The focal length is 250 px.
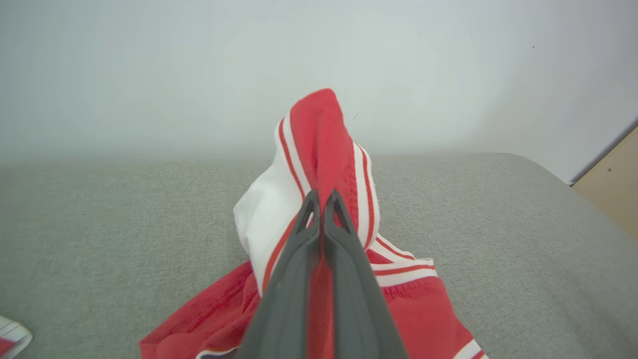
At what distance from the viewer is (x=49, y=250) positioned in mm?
171

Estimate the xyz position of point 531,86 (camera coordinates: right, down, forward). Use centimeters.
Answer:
(52.0, -20.7, 56.6)

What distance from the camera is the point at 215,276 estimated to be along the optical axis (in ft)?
0.597

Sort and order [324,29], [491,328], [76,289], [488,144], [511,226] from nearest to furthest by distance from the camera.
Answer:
[76,289]
[491,328]
[511,226]
[324,29]
[488,144]

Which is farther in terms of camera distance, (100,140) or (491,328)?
(100,140)

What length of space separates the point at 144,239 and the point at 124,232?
1.8 cm

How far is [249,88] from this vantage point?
382 millimetres

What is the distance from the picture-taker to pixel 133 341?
0.142 meters

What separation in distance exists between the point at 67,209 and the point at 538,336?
422mm

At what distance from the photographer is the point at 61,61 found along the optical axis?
0.286m

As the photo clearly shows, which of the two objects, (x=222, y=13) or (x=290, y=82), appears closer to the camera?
(x=222, y=13)

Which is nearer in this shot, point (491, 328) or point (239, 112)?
point (491, 328)

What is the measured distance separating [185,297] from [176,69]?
0.303 metres

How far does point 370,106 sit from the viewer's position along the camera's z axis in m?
0.475

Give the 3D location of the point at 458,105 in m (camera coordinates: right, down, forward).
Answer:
(0.318, -0.149, 0.540)

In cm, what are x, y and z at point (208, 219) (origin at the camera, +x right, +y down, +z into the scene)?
(-10.0, 4.4, 22.3)

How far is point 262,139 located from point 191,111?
12.4 cm

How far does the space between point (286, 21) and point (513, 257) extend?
40.7 cm

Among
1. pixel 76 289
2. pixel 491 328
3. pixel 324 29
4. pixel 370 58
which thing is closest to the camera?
pixel 76 289

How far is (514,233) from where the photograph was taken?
0.954 ft

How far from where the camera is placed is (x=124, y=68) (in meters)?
0.313

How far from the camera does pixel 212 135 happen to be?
1.358 ft

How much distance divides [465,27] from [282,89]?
1.136ft
